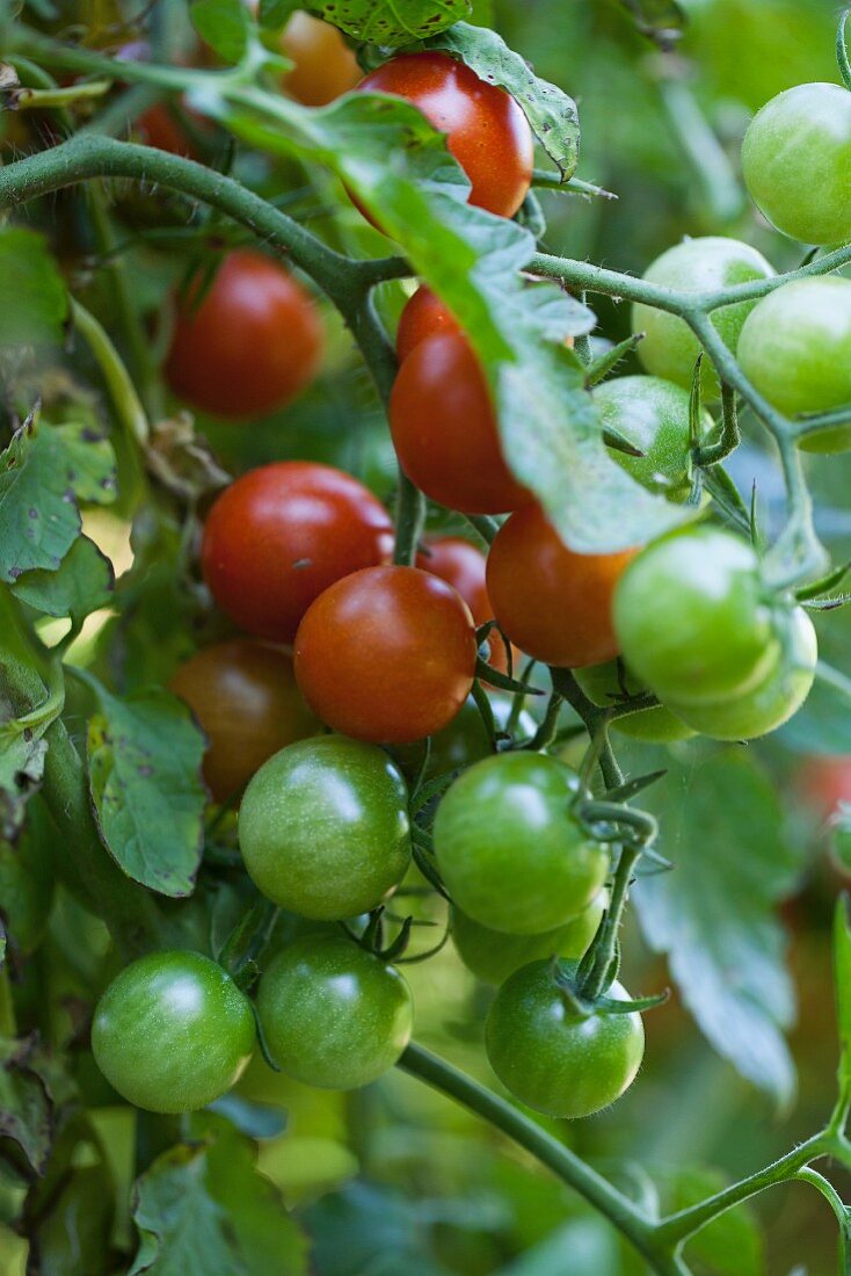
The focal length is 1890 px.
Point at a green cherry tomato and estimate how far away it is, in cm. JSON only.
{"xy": [517, 845], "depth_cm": 24.7}
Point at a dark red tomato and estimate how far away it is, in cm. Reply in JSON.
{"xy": [289, 543], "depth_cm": 30.7}
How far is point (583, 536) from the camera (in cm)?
23.9
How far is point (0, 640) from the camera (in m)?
0.283
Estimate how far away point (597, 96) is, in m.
0.454
